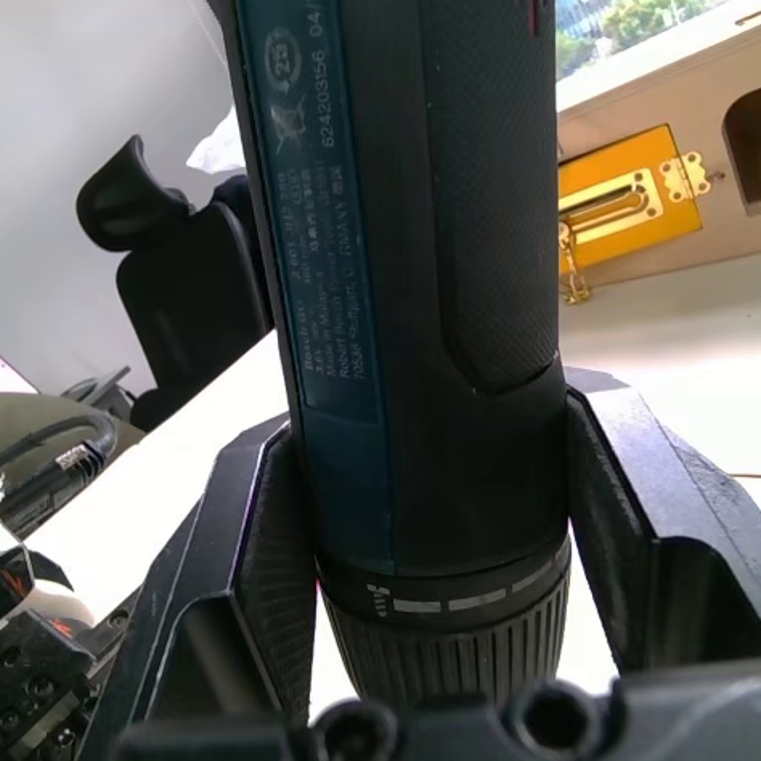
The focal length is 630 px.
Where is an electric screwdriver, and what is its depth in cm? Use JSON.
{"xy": [397, 119], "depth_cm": 6.1}
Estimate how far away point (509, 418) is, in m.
0.07
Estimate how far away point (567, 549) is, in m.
0.09
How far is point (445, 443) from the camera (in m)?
0.07
